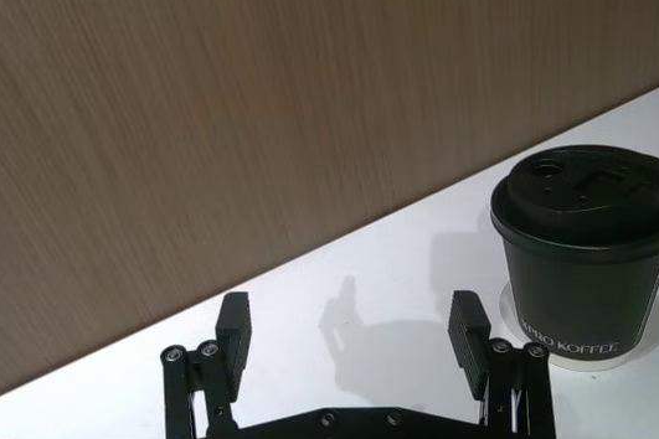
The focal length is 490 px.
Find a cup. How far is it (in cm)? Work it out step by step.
Location: (588, 217)
Edge pixels: (491, 211), (658, 282)
Size in pixels = sqrt((658 - 491)^2 + (282 - 211)^2) = 181 px
Actual size ≈ 8.5 cm
Depth = focal length * actual size / size in pixels = 490 * 8.5 / 181 = 23.0 cm
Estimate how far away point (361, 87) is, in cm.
39.9
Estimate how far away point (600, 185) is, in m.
0.239
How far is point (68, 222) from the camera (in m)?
0.334
